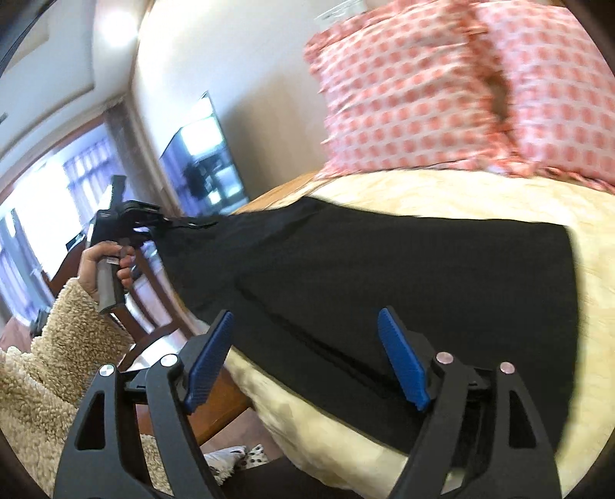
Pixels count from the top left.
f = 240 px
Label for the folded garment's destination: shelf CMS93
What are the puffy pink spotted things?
They are pillows.
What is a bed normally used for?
It is normally used for sleeping and resting.
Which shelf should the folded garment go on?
The folded garment should go on shelf CMS93.
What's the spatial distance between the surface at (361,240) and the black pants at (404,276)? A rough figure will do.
around 73 mm
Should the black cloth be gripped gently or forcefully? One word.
Gently
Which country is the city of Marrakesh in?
Morocco
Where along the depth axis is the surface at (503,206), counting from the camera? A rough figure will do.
around 214 mm
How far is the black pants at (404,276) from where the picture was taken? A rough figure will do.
around 182 mm
